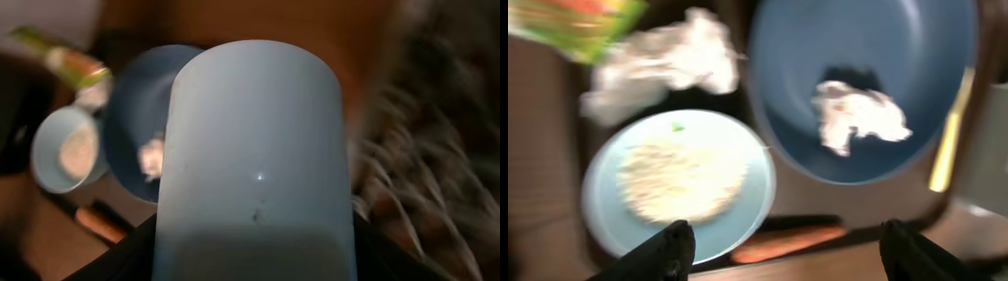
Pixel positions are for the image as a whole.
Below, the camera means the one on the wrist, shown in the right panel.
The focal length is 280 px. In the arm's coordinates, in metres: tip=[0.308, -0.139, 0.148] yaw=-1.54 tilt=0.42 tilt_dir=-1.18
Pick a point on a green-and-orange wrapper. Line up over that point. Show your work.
Green-and-orange wrapper: at (580, 9)
Where the gripper would land: (711, 123)
Gap right in the picture ≈ -0.074 m
Gap up in the picture ≈ 0.080 m
Picture right, in the arm's axes = (cos(yaw), sin(yaw)) = (cos(-1.54), sin(-1.54)) = (0.031, -1.000)
Picture up, in the arm's axes = (-sin(yaw), cos(yaw)) = (1.000, 0.031)
Move = gap right × picture right + gap up × picture up = -0.074 × (0.031, -1.000) + 0.080 × (1.000, 0.031) = (0.078, 0.076) m
Goal = tip + move = (0.308, -0.139) + (0.078, 0.076) = (0.386, -0.063) m
Distance to move = √(0.078² + 0.076²) = 0.109 m
Already lined up (within 0.02 m)? 0.109 ≥ 0.02, so no
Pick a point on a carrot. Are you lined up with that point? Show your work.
Carrot: at (787, 244)
Where the gripper would land: (711, 123)
Gap right in the picture ≈ 0.061 m
Gap up in the picture ≈ -0.122 m
Picture right, in the arm's axes = (cos(yaw), sin(yaw)) = (cos(-1.54), sin(-1.54)) = (0.031, -1.000)
Picture up, in the arm's axes = (-sin(yaw), cos(yaw)) = (1.000, 0.031)
Move = gap right × picture right + gap up × picture up = 0.061 × (0.031, -1.000) + (-0.122) × (1.000, 0.031) = (-0.120, -0.065) m
Goal = tip + move = (0.308, -0.139) + (-0.120, -0.065) = (0.188, -0.204) m
Distance to move = √((-0.120)² + (-0.065)²) = 0.136 m
Lined up (within 0.02 m)? 0.136 ≥ 0.02, so no
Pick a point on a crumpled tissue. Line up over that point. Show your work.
Crumpled tissue: at (666, 61)
Where the gripper would land: (711, 123)
Gap right in the picture ≈ -0.029 m
Gap up in the picture ≈ 0.051 m
Picture right, in the arm's axes = (cos(yaw), sin(yaw)) = (cos(-1.54), sin(-1.54)) = (0.031, -1.000)
Picture up, in the arm's axes = (-sin(yaw), cos(yaw)) = (1.000, 0.031)
Move = gap right × picture right + gap up × picture up = -0.029 × (0.031, -1.000) + 0.051 × (1.000, 0.031) = (0.050, 0.031) m
Goal = tip + move = (0.308, -0.139) + (0.050, 0.031) = (0.358, -0.108) m
Distance to move = √(0.050² + 0.031²) = 0.059 m
Already lined up (within 0.02 m)? 0.059 ≥ 0.02, so no
